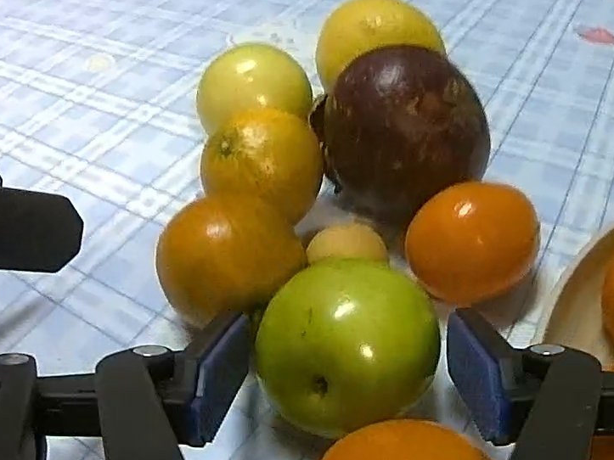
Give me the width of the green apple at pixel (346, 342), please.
Around 4.1 cm across.
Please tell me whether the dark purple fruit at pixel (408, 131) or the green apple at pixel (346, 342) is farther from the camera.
My answer is the dark purple fruit.
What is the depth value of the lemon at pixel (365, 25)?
24.7 cm or so.
